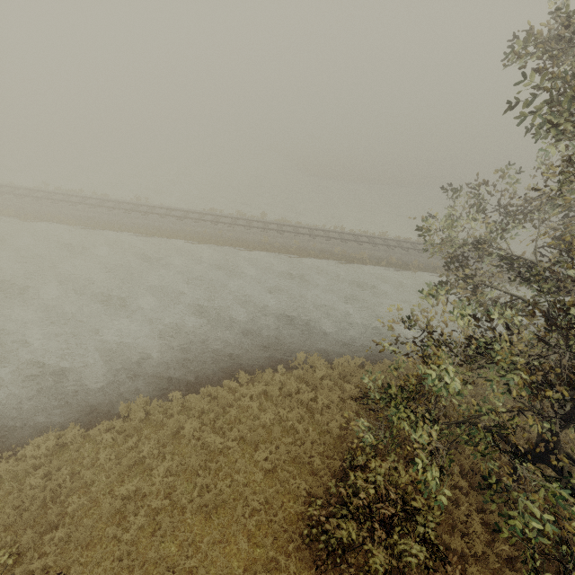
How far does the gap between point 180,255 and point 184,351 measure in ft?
32.2

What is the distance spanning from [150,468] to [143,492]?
0.65 m

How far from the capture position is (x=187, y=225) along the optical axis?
23703mm

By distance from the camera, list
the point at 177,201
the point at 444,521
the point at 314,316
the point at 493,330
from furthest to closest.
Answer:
the point at 177,201, the point at 314,316, the point at 444,521, the point at 493,330

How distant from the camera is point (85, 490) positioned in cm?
823

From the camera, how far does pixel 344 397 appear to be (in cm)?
1215

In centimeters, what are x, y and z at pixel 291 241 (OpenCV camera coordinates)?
(34, -391, 2428)

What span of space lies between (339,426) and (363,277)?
44.3 ft

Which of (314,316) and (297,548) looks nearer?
(297,548)

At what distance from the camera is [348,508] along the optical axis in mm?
6496

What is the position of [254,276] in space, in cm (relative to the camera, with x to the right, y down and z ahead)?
(-227, -78, 1989)

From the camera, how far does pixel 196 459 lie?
894 centimetres

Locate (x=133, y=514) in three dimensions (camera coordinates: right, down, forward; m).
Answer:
(-4.25, 6.26, 7.93)

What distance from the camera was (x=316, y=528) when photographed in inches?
326

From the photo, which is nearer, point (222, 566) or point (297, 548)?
point (222, 566)

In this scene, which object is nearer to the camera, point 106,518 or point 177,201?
point 106,518

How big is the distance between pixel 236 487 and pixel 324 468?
114 inches

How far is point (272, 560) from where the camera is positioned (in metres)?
7.58

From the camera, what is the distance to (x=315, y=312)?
17.4 m

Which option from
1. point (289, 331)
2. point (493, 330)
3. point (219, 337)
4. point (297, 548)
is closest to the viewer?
point (493, 330)

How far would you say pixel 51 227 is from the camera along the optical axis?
71.3 feet
